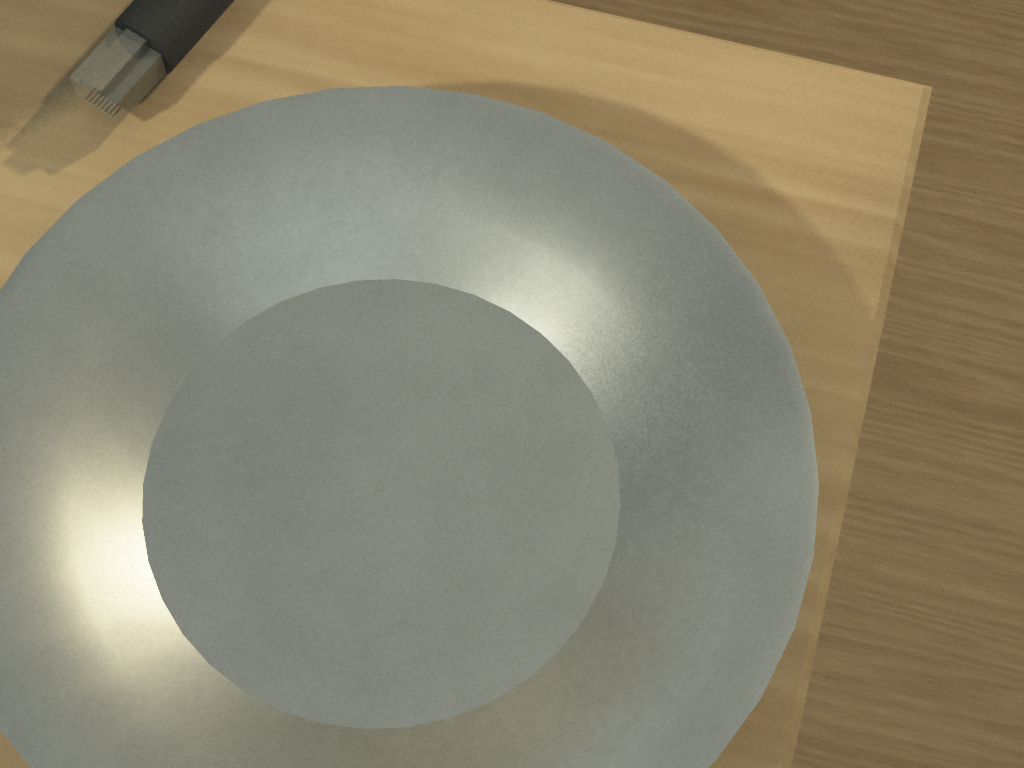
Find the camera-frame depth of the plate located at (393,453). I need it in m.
0.374 meters

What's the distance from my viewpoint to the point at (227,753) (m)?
0.345 meters

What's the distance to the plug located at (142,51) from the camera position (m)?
0.399 meters

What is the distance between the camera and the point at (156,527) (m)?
0.367 meters

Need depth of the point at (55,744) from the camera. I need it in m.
0.338 meters

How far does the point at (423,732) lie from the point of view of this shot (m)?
0.352 meters

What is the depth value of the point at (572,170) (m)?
0.383 meters

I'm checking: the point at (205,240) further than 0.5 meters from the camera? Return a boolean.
False

